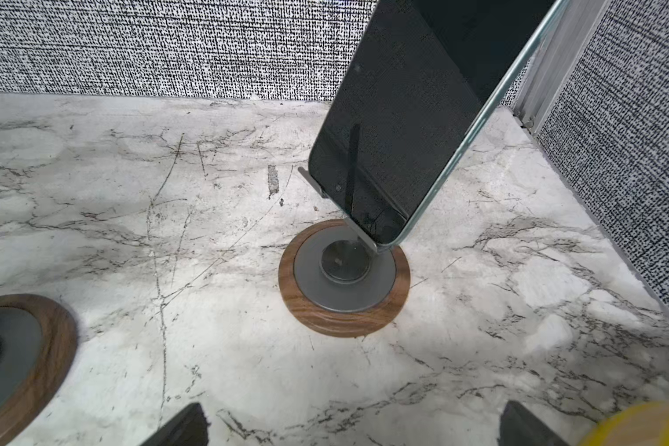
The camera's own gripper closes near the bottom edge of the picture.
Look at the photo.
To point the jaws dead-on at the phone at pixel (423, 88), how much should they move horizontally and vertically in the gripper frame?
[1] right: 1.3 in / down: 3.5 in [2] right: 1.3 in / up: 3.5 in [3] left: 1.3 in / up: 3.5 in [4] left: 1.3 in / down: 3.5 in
2
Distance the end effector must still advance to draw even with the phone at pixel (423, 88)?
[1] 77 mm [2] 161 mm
1
